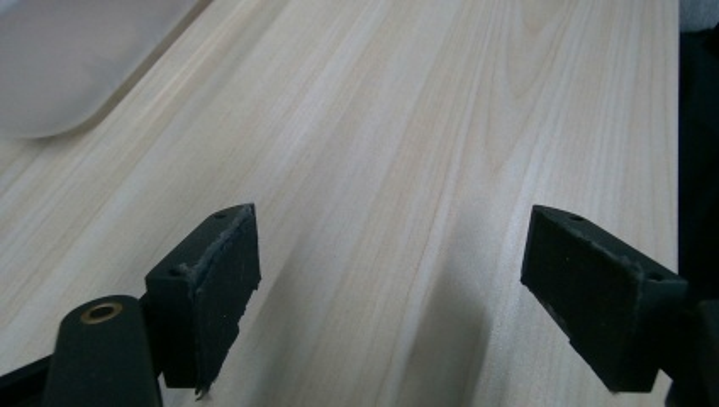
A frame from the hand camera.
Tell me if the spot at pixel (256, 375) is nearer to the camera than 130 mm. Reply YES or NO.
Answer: YES
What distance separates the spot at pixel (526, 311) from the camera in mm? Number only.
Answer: 118
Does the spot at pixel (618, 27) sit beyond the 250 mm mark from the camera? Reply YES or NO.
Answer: NO
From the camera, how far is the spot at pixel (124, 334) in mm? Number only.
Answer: 56
